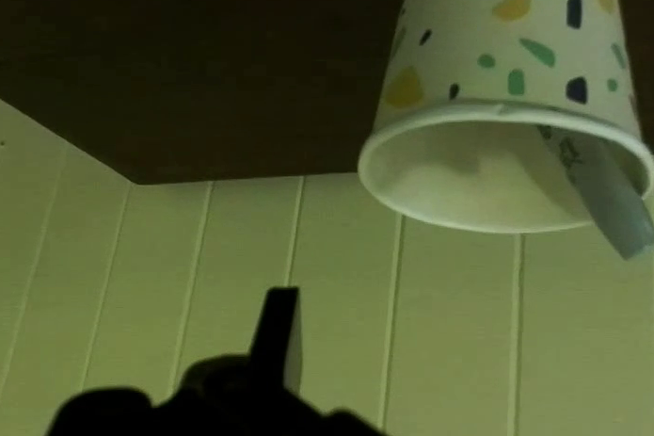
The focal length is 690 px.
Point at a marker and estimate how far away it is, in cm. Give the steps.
Position in the image: (613, 202)
Opposite edges: (580, 197), (621, 172)
Apparent size = √((621 - 580)² + (197 - 172)²) = 48 px
Actual size ≈ 1.4 cm
Depth = focal length × actual size / apparent size = 690 × 1.4 / 48 = 20.1 cm
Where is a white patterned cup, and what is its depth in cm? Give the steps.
Position in the image: (507, 22)
Opposite edges: (387, 69), (630, 69)
Apparent size = 630 - 387 = 243 px
Actual size ≈ 7.1 cm
Depth = focal length × actual size / apparent size = 690 × 7.1 / 243 = 20.2 cm
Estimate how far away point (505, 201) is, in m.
0.25
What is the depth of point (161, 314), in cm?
54.0
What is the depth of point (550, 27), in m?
0.19
